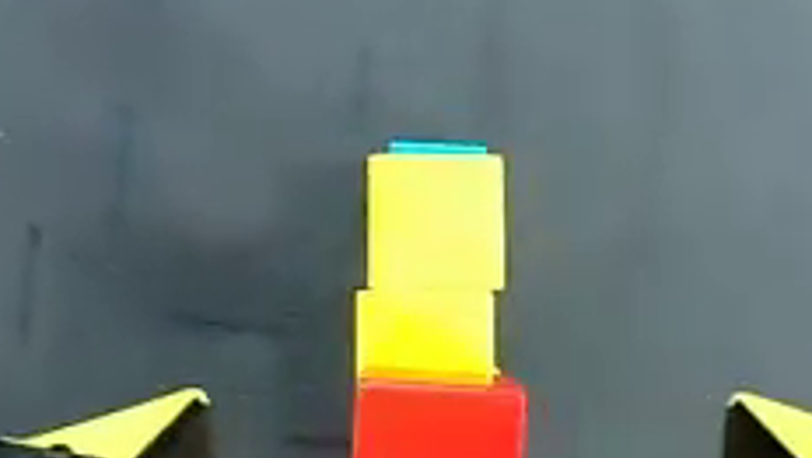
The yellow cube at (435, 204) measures 3.0 cm across.
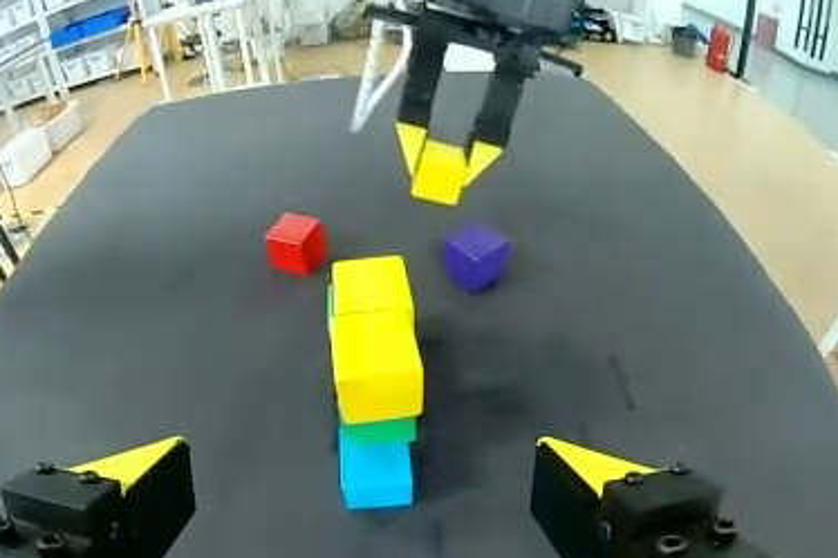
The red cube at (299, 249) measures 4.1 cm across.
